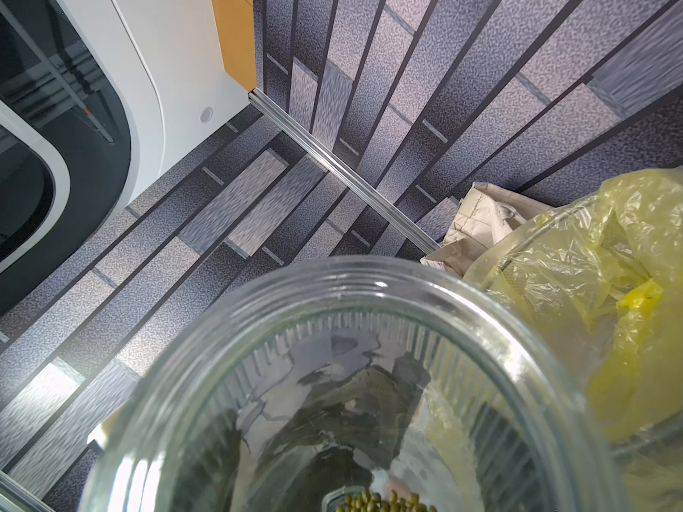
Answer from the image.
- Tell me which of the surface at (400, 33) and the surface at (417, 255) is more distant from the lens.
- The surface at (417, 255).
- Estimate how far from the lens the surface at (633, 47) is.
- About 36.7 centimeters.
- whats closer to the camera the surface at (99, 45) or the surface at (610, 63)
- The surface at (610, 63).
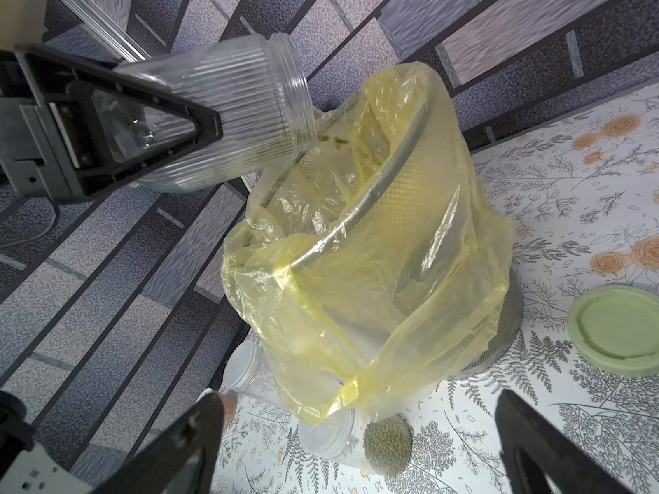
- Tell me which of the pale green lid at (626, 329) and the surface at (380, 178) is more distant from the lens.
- The pale green lid at (626, 329).
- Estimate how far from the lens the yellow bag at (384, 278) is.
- About 18.3 centimeters.
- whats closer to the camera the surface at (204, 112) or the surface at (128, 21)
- The surface at (204, 112).
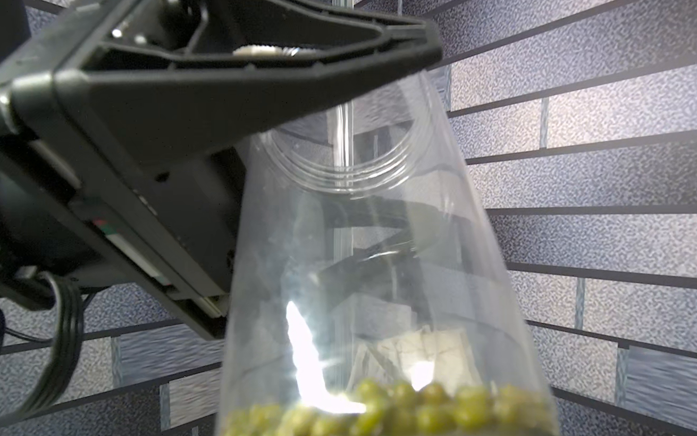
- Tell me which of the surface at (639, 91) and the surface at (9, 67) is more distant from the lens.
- The surface at (639, 91).
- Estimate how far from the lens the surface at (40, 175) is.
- About 9.4 centimeters.
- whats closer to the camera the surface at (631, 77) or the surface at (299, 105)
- The surface at (299, 105).
